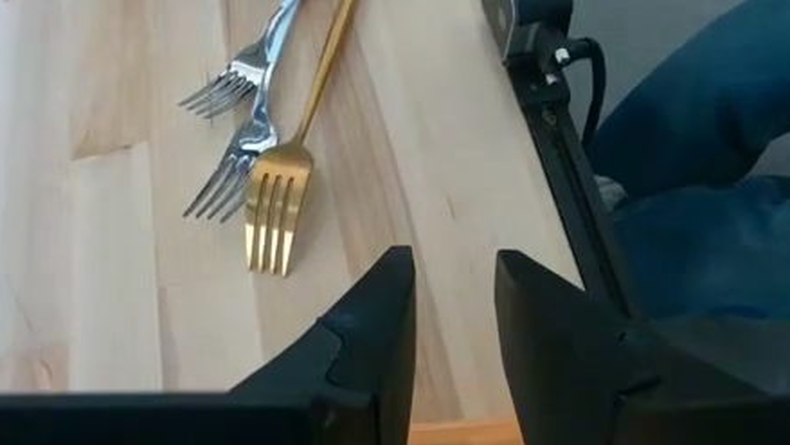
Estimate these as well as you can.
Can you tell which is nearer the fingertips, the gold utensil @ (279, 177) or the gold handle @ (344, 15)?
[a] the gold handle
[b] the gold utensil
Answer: [b] the gold utensil
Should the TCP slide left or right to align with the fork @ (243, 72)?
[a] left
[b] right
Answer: [a] left
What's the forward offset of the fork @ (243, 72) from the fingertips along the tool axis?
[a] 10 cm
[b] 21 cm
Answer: [b] 21 cm
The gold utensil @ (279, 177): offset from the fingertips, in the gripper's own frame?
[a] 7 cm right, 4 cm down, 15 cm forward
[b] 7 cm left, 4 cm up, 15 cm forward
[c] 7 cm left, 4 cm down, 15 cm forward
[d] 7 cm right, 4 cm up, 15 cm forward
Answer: [c] 7 cm left, 4 cm down, 15 cm forward
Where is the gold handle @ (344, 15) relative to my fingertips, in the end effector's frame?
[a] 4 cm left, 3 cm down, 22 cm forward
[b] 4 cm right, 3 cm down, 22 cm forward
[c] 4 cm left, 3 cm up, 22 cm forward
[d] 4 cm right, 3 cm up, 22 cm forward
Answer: [c] 4 cm left, 3 cm up, 22 cm forward
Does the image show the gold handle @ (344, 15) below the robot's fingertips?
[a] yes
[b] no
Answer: [b] no
